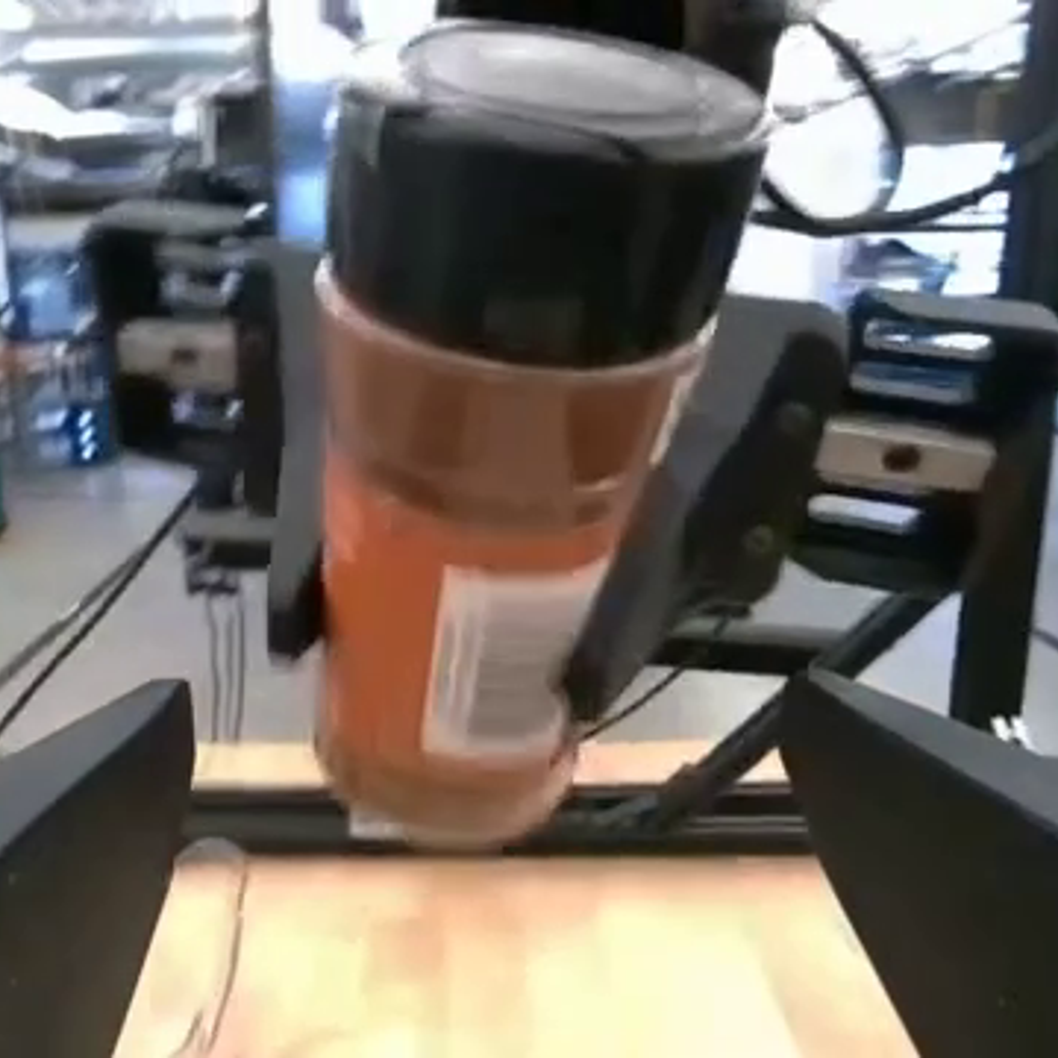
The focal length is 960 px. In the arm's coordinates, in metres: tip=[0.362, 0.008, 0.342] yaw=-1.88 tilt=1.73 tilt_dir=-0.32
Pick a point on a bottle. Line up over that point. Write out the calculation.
Bottle: at (545, 148)
Going straight down, the gripper lands at: (480, 705)
Gap right in the image ~ 0.004 m
Gap up in the image ~ -0.020 m, after correcting for the viewing angle (in raw pixels, the point is above the landing spot)
Image right, in the arm's axes = (cos(yaw), sin(yaw)) = (cos(-1.88), sin(-1.88)) = (-0.304, -0.953)
Image up, in the arm's axes = (-sin(yaw), cos(yaw)) = (0.953, -0.304)
Move = gap right * image right + gap up * image up = 0.004 * (-0.304, -0.953) + (-0.020) * (0.953, -0.304) = (-0.020, 0.002) m
Goal = tip + move = (0.362, 0.008) + (-0.020, 0.002) = (0.342, 0.010) m
Distance to move = sqrt((-0.020)**2 + 0.002**2) = 0.02010 m
Lined up to begin with (within 0.02 m)? 0.02010 >= 0.02, so no
